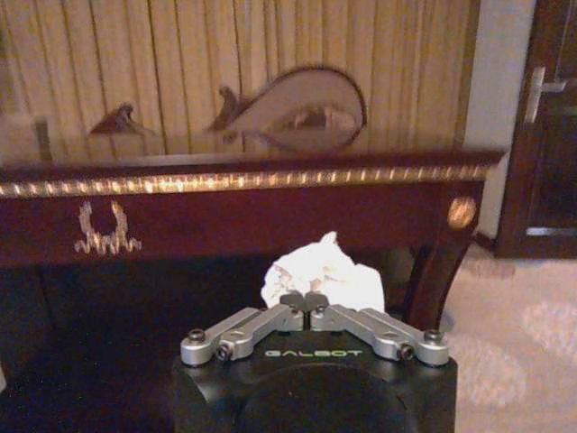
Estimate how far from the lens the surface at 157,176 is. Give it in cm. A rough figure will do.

49 cm

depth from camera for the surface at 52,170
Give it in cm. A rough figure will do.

48 cm

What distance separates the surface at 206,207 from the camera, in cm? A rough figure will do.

52 cm

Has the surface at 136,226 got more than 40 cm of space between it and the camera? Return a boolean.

True

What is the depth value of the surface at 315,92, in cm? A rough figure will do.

197 cm

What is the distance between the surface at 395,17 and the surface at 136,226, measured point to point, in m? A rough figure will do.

2.57 m

